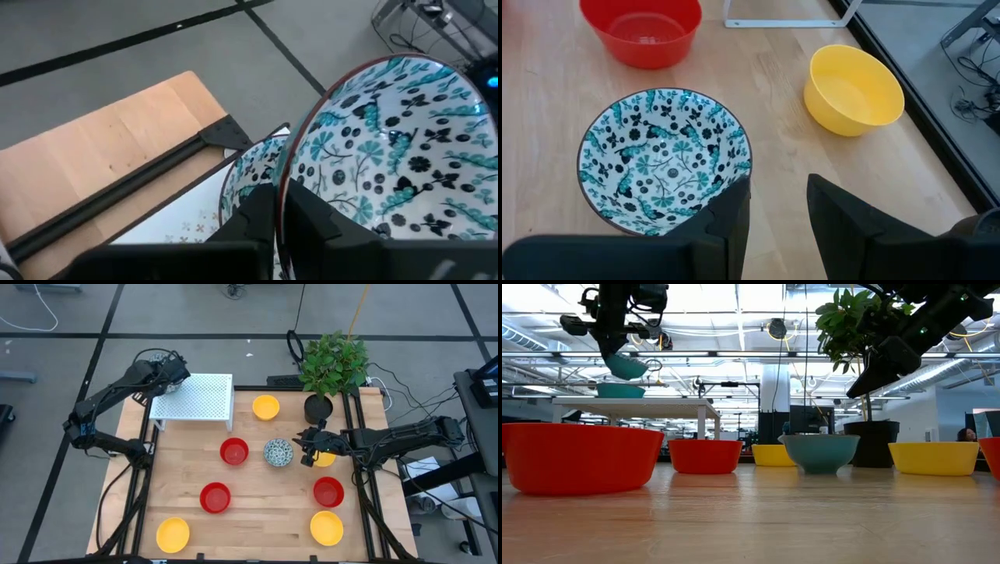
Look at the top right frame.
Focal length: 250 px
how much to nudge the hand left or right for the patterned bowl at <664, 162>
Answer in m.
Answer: 0.089 metres to the left.
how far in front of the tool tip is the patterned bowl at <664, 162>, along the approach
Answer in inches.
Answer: About 4.3 inches.
